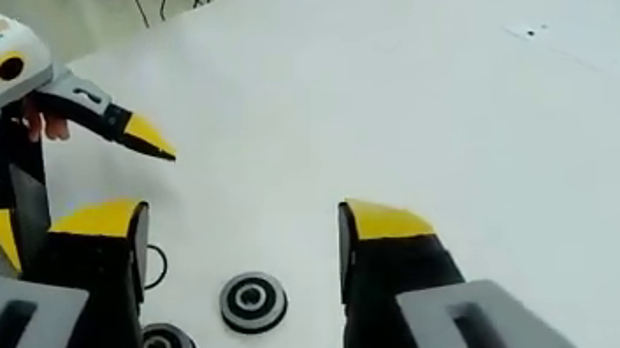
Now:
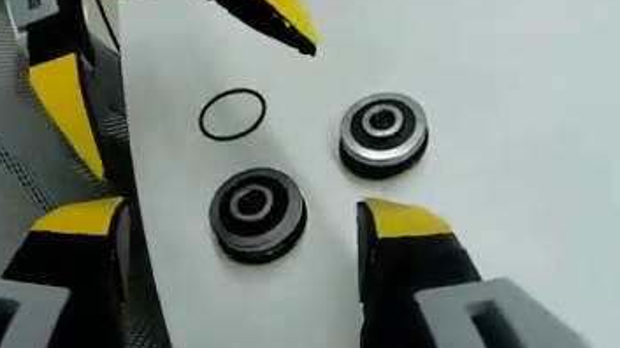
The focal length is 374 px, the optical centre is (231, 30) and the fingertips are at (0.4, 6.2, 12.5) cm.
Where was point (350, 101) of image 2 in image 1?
[228, 276]
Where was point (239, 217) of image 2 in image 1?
out of view
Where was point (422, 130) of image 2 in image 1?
[281, 304]
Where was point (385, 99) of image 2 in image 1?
[254, 278]
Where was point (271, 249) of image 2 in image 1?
out of view
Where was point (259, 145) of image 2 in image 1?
[162, 297]
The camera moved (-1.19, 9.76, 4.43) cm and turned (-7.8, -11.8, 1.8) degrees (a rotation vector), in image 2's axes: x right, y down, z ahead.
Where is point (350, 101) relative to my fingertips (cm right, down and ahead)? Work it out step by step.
Match in image 1: (228, 276)
Lens distortion: too large to triangulate
Depth ≈ 20.3 cm
Right of the camera ≈ 6.8 cm
Down from the camera ≈ 4.0 cm
From the fingertips = (right, down, depth) - fingertips = (6.8, 4.0, 20.3) - (0.4, 6.2, 12.5) = (6.4, -2.2, 7.8) cm
Between the fingers? no
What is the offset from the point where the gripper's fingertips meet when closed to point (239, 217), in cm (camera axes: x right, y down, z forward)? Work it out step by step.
Match in image 1: out of view, so can't triangulate
Depth ≈ 14.4 cm
Right of the camera ≈ 0.3 cm
Down from the camera ≈ 7.9 cm
From the fingertips = (right, down, depth) - fingertips = (0.3, 7.9, 14.4) - (0.4, 6.2, 12.5) = (-0.1, 1.7, 1.9) cm
Between the fingers? no
